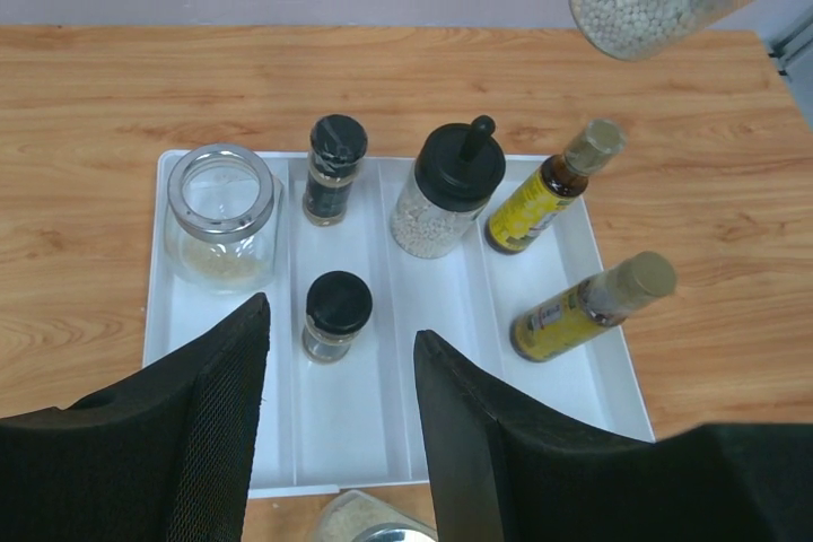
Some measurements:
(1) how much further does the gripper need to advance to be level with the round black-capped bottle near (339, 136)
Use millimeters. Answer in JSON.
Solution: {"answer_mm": 213}
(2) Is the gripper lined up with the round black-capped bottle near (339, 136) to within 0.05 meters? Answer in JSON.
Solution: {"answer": false}
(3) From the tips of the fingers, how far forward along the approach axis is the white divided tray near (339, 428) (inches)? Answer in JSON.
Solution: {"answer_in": 2.7}
